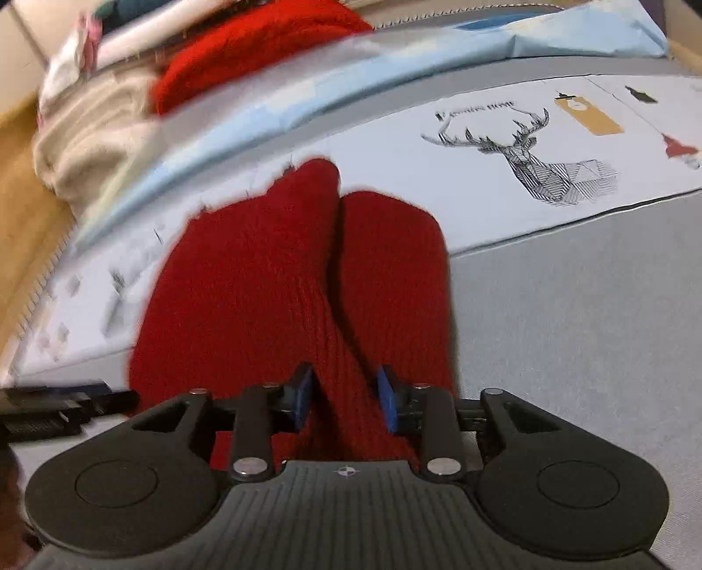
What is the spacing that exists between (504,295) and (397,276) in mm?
88

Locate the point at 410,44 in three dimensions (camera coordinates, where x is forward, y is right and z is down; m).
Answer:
(0.590, 0.142, -0.576)

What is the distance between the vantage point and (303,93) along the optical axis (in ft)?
2.031

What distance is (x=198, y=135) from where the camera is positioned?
2.251 ft

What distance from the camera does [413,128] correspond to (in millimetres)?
412

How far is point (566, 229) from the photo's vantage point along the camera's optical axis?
242 millimetres

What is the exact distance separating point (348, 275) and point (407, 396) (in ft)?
0.450

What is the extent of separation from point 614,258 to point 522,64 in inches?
18.56

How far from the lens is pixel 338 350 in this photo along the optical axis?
0.516ft

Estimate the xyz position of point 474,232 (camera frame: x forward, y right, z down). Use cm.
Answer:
(27.9, 11.3, -5.6)

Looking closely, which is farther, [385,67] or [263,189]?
[385,67]

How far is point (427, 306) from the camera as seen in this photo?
218mm

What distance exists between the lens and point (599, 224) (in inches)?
9.03

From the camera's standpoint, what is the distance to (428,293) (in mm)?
224

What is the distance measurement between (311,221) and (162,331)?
14.0 cm

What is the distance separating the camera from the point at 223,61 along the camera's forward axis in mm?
574

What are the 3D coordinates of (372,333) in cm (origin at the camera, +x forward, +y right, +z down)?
(18.4, 1.3, 2.2)

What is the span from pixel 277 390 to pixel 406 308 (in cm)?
12.9

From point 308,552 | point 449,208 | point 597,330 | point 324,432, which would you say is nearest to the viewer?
point 308,552

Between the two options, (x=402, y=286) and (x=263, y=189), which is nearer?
(x=402, y=286)

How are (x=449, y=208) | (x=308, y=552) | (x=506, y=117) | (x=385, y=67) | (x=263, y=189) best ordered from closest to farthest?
1. (x=308, y=552)
2. (x=449, y=208)
3. (x=506, y=117)
4. (x=263, y=189)
5. (x=385, y=67)

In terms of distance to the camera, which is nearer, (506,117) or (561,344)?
(561,344)

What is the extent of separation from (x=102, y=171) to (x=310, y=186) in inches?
36.55
